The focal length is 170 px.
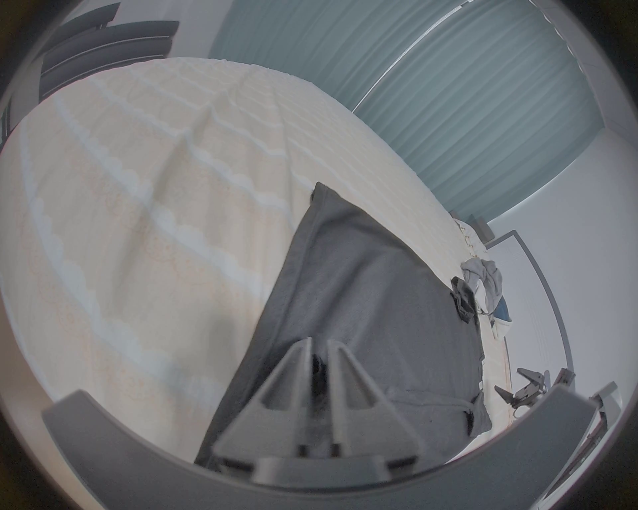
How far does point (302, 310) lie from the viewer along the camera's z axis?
0.123 meters

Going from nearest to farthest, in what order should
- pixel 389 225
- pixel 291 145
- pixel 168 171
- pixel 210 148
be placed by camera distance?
pixel 168 171 → pixel 210 148 → pixel 291 145 → pixel 389 225

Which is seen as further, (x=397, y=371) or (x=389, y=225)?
(x=389, y=225)

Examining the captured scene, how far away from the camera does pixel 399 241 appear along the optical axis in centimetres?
26.0

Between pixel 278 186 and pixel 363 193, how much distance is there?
0.578 ft

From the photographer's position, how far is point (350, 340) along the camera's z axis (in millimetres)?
132

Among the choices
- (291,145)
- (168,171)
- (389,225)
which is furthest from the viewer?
(389,225)

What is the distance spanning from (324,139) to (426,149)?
140.8 centimetres

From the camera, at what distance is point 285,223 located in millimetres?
154

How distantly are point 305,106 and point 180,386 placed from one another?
23.32 inches

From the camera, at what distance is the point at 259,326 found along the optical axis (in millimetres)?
102

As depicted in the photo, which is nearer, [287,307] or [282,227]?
[287,307]

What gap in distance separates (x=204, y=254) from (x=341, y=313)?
11.5 cm

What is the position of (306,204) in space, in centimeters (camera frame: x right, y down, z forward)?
(-1.3, -5.7, 18.8)

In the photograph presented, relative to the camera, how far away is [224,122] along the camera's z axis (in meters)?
0.174

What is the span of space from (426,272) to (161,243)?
14.27 inches

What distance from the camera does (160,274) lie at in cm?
8.2

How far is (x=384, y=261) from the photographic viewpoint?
0.213 m

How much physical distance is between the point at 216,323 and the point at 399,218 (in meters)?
0.363

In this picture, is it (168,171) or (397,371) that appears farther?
(397,371)

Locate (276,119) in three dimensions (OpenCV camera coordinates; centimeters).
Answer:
(-7.3, -23.7, 24.8)

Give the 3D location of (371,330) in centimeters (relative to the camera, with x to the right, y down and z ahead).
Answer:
(5.0, 7.1, 15.1)

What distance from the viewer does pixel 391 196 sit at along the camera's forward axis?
1.255ft
